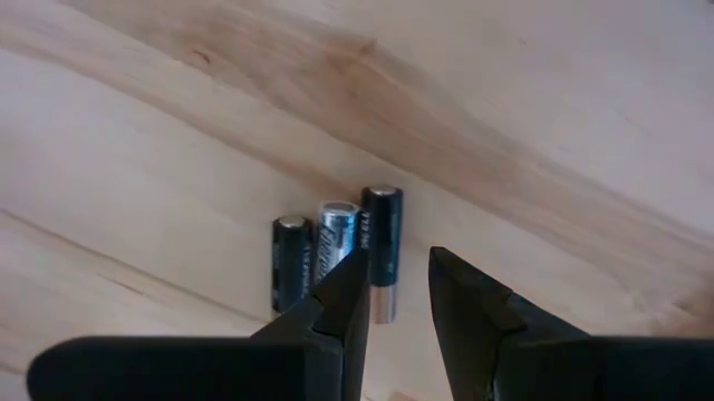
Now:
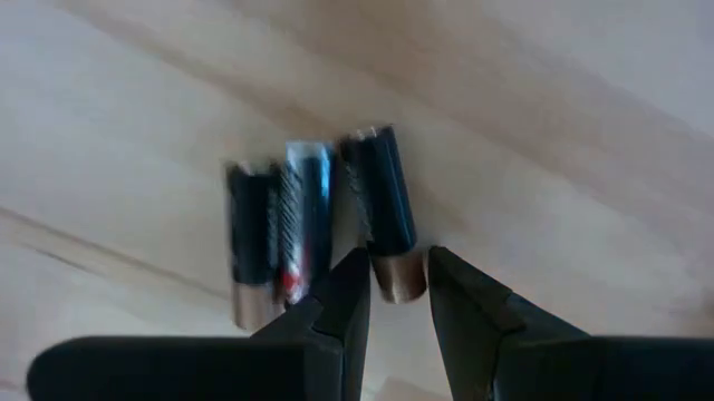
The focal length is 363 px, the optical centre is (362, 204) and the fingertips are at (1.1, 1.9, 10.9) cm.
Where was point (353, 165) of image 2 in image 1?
[369, 213]
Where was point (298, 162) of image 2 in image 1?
[331, 218]
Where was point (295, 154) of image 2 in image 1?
[328, 212]
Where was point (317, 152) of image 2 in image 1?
[345, 210]
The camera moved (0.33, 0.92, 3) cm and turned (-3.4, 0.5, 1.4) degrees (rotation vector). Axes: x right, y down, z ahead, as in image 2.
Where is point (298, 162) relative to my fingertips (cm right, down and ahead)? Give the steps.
In image 1: (331, 218)
Lens distortion: small
Corrected for the turn = (331, 218) rotated by (3.4, -0.5, -1.4) degrees = (328, 197)
Disparity in y = 197 - 162 = 35 px
Pixels from centre = 197 - 204 = -7 px
Depth = (focal length * move down - pixels from centre * move ahead) / disparity = (363 * 0.92 - (-7) * 3) / 35 = (333.96 - (-21)) / 35 = 354.96 / 35 = 10.1 cm
Right of the camera = (x - centre x) * depth / focal length = (298 - 362) * 10.1 / 363 = -1.8 cm
Down from the camera = (y - centre y) * depth / focal length = (162 - 204) * 10.1 / 363 = -1.2 cm
From the fingertips = (right, down, depth) - fingertips = (-1.8, -1.2, 10.1) - (1.1, 1.9, 10.9) = (-2.9, -3.1, -0.8) cm
Would the fingertips close on that exact spot? no
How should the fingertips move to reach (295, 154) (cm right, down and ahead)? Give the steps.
In image 1: (328, 212)
Lens distortion: small
Corrected for the turn = (328, 212) rotated by (3.4, -0.5, -1.4) degrees = (325, 191)
Disparity in y = 191 - 154 = 37 px
Pixels from centre = 191 - 204 = -13 px
Depth = (focal length * move down - pixels from centre * move ahead) / disparity = (363 * 0.92 - (-13) * 3) / 37 = (333.96 - (-39)) / 37 = 372.96 / 37 = 10.1 cm
Right of the camera = (x - centre x) * depth / focal length = (295 - 362) * 10.1 / 363 = -1.9 cm
Down from the camera = (y - centre y) * depth / focal length = (154 - 204) * 10.1 / 363 = -1.4 cm
From the fingertips = (right, down, depth) - fingertips = (-1.9, -1.4, 10.1) - (1.1, 1.9, 10.9) = (-3.0, -3.3, -0.8) cm
Would the fingertips close on that exact spot? no
